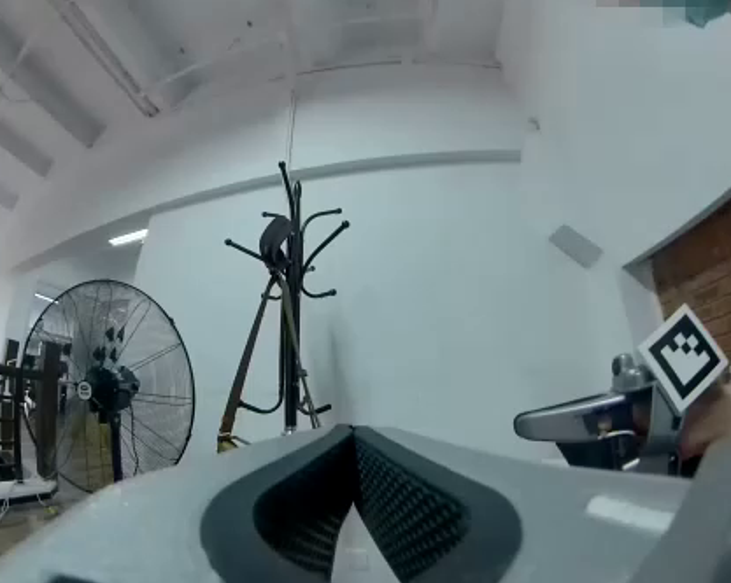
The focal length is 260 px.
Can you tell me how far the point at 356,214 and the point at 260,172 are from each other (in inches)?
25.94

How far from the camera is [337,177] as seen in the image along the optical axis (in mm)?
1376

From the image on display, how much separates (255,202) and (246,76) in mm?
1565

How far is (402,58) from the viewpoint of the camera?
160.5 cm

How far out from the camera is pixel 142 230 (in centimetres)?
156.3

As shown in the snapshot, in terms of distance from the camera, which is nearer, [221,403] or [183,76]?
[221,403]

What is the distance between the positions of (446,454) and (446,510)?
0.075 ft

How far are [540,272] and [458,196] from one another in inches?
20.88

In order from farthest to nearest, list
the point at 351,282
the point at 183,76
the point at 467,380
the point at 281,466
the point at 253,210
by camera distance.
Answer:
the point at 183,76 → the point at 253,210 → the point at 351,282 → the point at 467,380 → the point at 281,466

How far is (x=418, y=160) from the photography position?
133.5cm

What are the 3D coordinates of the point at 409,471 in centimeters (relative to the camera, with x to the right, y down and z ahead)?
(1.4, 5.8, 7.4)

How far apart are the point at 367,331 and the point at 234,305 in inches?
25.76

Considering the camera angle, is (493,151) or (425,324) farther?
(493,151)

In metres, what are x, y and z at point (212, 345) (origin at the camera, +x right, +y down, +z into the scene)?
(-0.717, 0.255, 1.121)

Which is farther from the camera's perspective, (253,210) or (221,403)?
(253,210)

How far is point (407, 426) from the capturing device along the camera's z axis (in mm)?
926

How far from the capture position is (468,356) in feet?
3.248

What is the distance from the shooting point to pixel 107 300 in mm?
721

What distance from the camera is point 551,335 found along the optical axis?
0.974 metres

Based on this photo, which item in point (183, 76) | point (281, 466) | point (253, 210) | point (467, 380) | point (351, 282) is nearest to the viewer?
point (281, 466)

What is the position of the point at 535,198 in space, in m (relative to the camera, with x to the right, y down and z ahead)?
(0.856, -0.471, 1.180)

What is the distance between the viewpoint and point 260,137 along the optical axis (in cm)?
151.7

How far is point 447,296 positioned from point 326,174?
925mm
